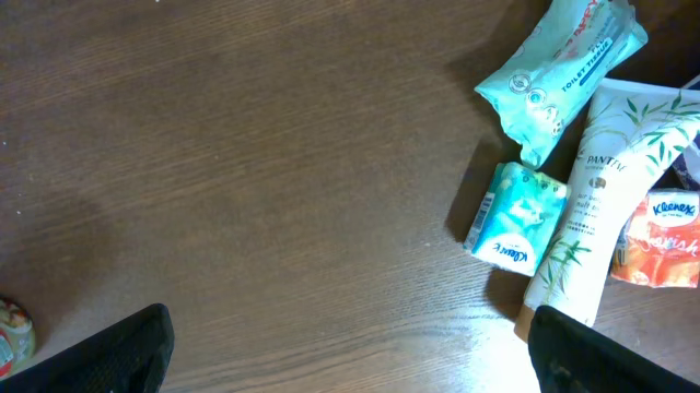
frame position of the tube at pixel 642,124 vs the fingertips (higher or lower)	higher
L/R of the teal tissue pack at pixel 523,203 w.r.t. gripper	right
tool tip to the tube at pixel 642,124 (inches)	10.6
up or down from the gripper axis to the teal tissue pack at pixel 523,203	down
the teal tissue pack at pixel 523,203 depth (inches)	10.2
